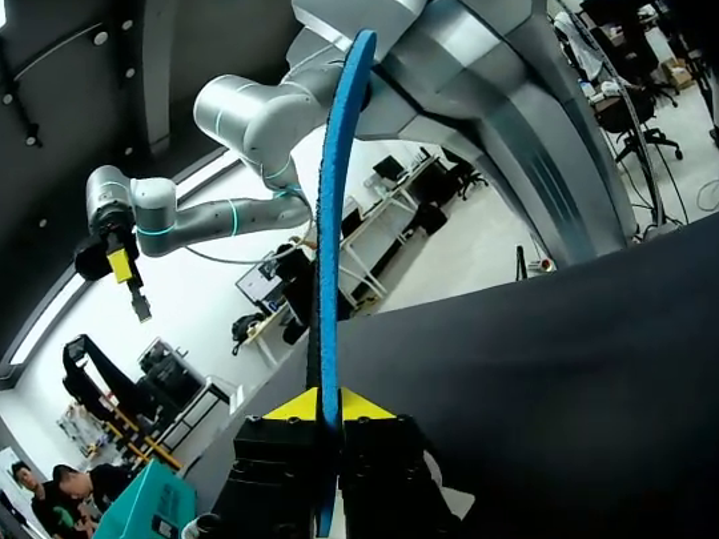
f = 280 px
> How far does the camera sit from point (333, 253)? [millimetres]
93
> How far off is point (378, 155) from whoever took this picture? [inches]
175.2
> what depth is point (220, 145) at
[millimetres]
2870
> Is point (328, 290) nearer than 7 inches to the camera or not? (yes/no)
yes
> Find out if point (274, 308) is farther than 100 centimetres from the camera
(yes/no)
yes
